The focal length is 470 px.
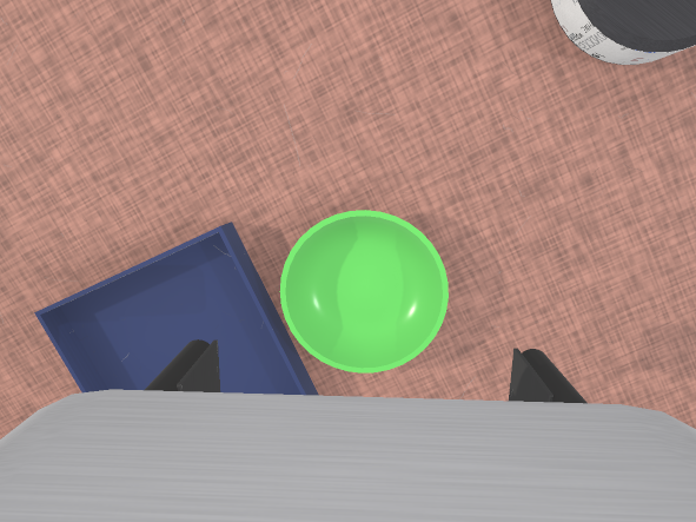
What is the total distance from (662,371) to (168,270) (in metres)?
0.289

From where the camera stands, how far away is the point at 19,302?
0.940 feet

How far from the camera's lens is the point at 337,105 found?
0.824 feet

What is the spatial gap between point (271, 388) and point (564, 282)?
180 mm

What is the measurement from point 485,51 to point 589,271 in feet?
0.430

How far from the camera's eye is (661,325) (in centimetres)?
26.2

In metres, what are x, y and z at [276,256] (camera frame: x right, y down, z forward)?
(-0.041, -0.003, 0.270)

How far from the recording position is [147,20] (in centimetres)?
24.9

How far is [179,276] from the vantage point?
27.3 centimetres

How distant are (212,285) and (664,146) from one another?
0.256m

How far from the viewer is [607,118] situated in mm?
243

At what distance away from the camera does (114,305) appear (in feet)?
0.917

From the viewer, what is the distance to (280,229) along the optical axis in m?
0.267

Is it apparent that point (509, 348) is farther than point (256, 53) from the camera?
Yes

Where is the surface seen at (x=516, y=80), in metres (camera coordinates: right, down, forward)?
(0.087, -0.093, 0.242)
